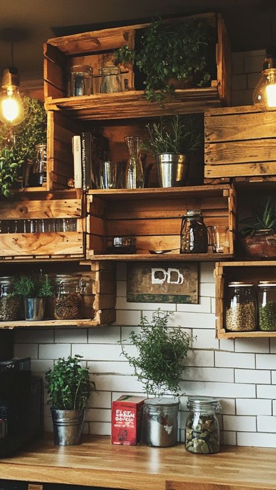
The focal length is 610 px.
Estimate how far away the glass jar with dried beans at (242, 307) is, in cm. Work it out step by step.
Edge pixels: (241, 281), (241, 332)
Real span ≈ 22.6 cm
Span in the image = 332 - 281 = 51 px
Distance = focal length * real span / span in the image = 610 * 22.6 / 51 = 270.3 cm
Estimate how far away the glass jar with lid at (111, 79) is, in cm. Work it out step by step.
Edge pixels: (110, 65), (110, 93)
Real span ≈ 13.4 cm
Span in the image = 93 - 65 = 28 px
Distance = focal length * real span / span in the image = 610 * 13.4 / 28 = 291.9 cm
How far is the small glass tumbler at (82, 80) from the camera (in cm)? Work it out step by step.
Edge pixels: (81, 65), (81, 96)
Real span ≈ 15.0 cm
Span in the image = 96 - 65 = 31 px
Distance = focal length * real span / span in the image = 610 * 15.0 / 31 = 295.2 cm
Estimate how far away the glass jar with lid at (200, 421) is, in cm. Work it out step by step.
Edge pixels: (203, 396), (202, 454)
Real span ≈ 26.4 cm
Span in the image = sqrt((203 - 202)^2 + (454 - 396)^2) = 58 px
Distance = focal length * real span / span in the image = 610 * 26.4 / 58 = 277.7 cm
